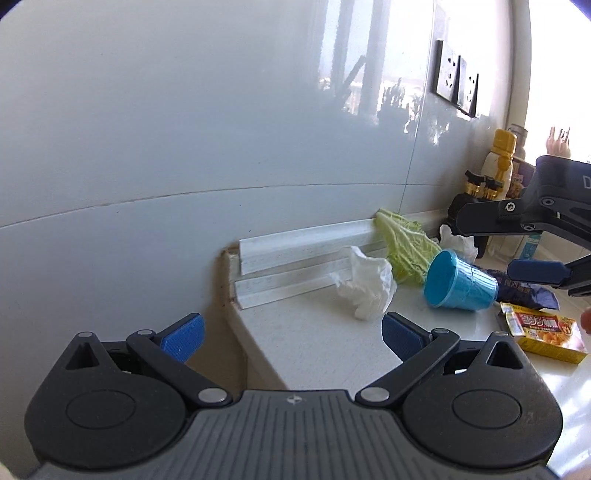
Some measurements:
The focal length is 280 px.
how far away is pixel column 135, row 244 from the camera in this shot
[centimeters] 17.0 centimeters
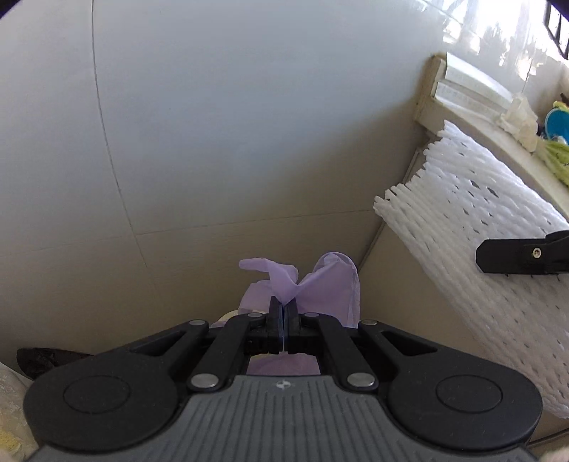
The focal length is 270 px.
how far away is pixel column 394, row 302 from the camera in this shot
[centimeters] 35.9 centimeters
